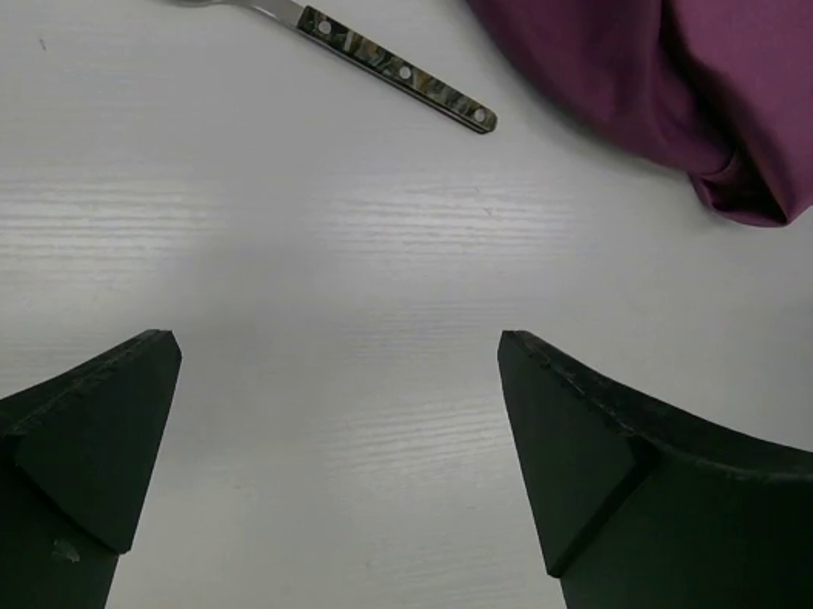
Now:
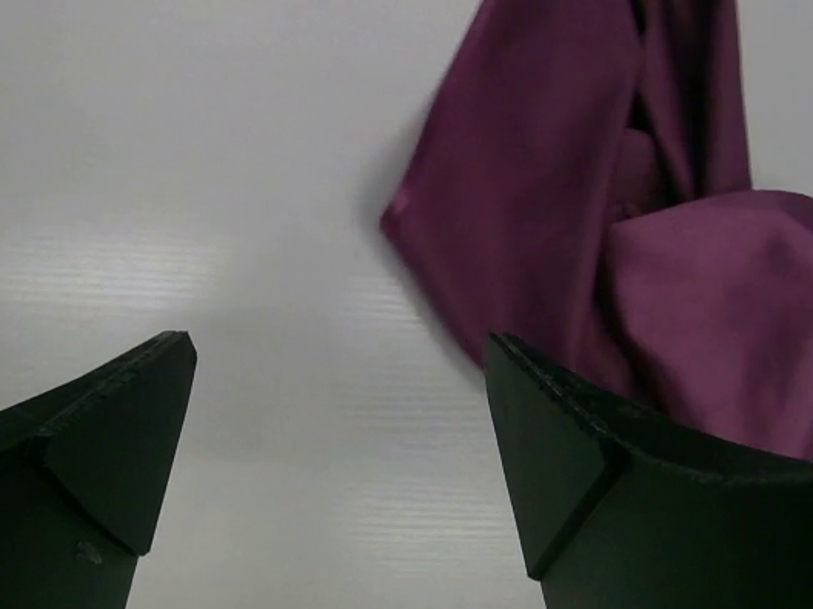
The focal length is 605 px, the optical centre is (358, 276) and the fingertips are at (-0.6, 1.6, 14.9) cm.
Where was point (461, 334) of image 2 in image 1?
[537, 76]
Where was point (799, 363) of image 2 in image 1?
out of view
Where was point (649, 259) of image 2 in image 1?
out of view
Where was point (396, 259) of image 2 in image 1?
out of view
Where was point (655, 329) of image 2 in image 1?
[717, 45]
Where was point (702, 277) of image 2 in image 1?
out of view
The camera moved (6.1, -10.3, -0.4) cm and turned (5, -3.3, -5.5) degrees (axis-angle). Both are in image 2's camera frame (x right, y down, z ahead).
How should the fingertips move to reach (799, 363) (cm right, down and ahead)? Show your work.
Same point in image 1: out of view, so can't triangulate
Depth by eye ~ 29.5 cm
Right of the camera ~ 21.9 cm
Down from the camera ~ 4.3 cm
Offset = (right, down, depth) - fingertips = (21.9, 4.3, 29.5) - (-0.6, 1.6, 14.9) = (22.5, 2.7, 14.6) cm
Between the fingers? no
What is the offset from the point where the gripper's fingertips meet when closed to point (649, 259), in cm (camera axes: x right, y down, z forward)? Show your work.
Same point in image 1: out of view, so can't triangulate
Depth by eye ~ 31.4 cm
Right of the camera = (x - centre x) * depth / focal length = (649 - 358) * 31.4 / 605 = 15.1 cm
Down from the camera = (y - centre y) * depth / focal length = (259 - 276) * 31.4 / 605 = -0.9 cm
Offset = (right, down, depth) - fingertips = (15.1, -0.9, 31.4) - (-0.6, 1.6, 14.9) = (15.7, -2.5, 16.5) cm
Between the fingers? no
